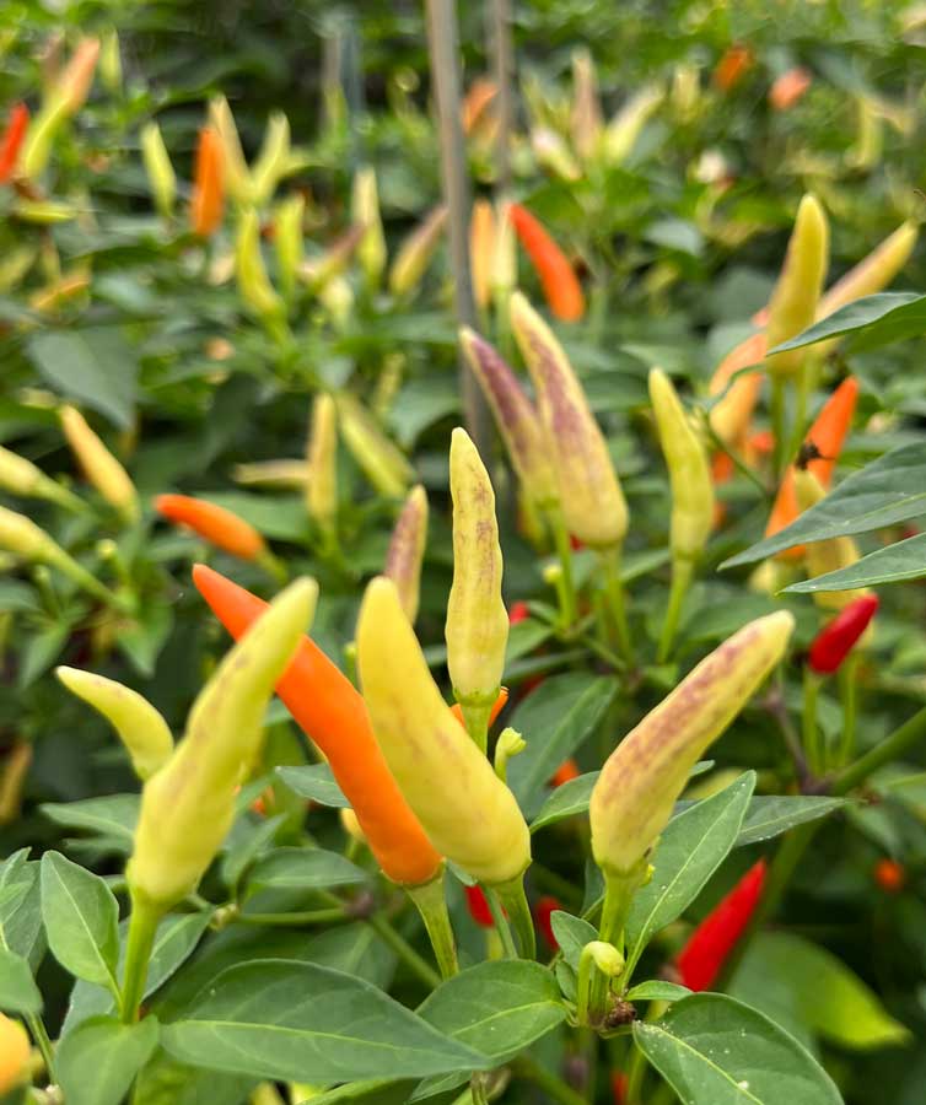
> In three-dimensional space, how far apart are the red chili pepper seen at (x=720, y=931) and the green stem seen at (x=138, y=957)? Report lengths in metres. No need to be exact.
roughly 0.13 m
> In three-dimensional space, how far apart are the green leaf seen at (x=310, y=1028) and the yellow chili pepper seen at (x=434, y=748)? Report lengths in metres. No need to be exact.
roughly 0.04 m
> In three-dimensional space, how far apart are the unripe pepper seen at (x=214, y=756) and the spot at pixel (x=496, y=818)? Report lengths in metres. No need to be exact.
roughly 0.04 m
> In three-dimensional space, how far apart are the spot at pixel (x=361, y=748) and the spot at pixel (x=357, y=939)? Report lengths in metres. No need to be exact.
roughly 0.07 m
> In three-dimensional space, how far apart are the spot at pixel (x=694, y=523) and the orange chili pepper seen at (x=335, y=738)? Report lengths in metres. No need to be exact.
roughly 0.12 m
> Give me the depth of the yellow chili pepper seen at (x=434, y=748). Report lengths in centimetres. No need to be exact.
roughly 21 cm
